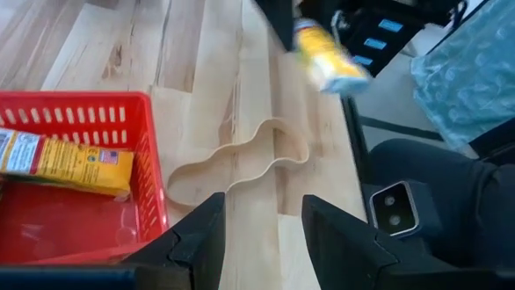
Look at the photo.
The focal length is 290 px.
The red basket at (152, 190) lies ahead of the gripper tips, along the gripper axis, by 2.7 inches.
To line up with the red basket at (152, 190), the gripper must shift left.
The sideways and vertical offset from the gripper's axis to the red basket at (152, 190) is 2.6 inches left and 1.0 inches down.
